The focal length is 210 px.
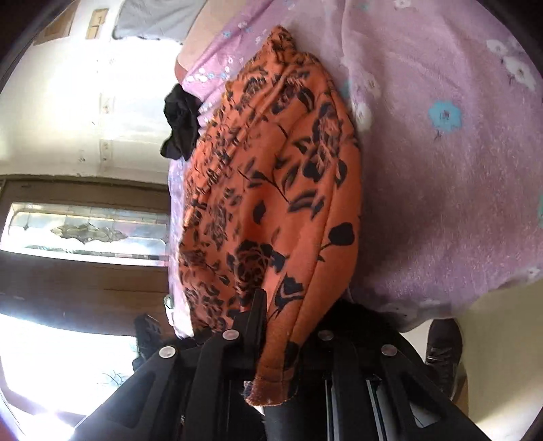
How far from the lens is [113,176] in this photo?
1.07 metres

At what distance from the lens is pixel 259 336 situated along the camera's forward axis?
0.08 meters

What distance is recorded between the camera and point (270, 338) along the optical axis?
7.8 centimetres

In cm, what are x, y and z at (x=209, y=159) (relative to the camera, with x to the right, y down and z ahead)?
(-13.0, -15.7, 37.7)

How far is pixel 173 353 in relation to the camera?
0.06 m

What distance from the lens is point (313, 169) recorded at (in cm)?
14.3

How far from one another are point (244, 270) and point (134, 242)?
3.885ft

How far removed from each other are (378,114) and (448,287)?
0.11 m

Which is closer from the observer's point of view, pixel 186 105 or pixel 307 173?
pixel 307 173

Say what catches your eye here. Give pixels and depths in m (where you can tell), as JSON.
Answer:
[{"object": "black cloth", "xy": [180, 122], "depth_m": 0.618}, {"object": "shoe", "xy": [441, 353]}]

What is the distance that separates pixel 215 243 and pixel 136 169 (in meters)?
1.35

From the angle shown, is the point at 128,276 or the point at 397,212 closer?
the point at 397,212

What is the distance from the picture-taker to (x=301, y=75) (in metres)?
0.17

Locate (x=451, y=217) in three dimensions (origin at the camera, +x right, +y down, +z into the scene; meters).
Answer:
(0.090, -0.011, 0.078)

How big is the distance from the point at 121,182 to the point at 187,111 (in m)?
0.87

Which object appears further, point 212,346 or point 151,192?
point 151,192

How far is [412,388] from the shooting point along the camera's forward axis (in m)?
0.04

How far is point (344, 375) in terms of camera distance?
5.2 cm
